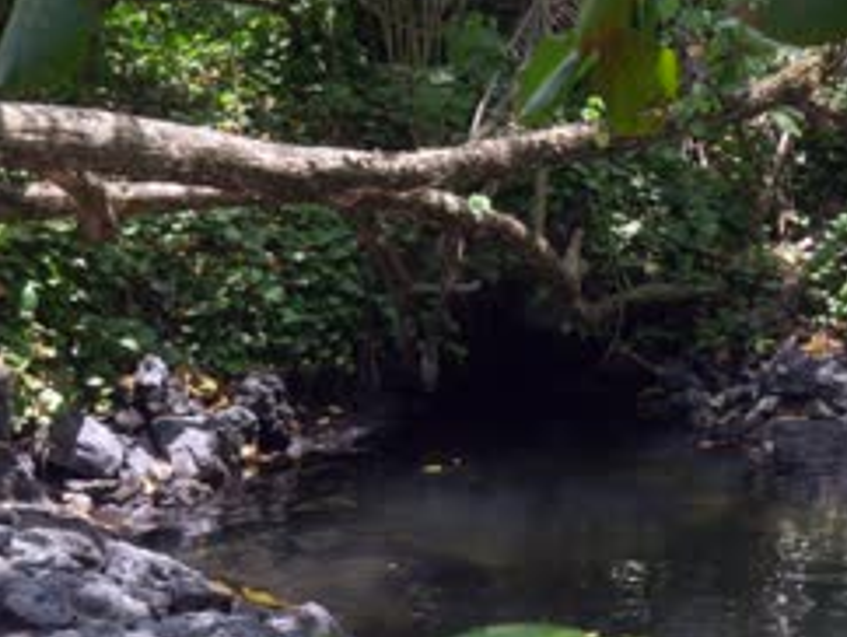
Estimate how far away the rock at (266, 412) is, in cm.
860.2
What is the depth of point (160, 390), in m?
8.16
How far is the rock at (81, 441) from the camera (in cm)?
744.1
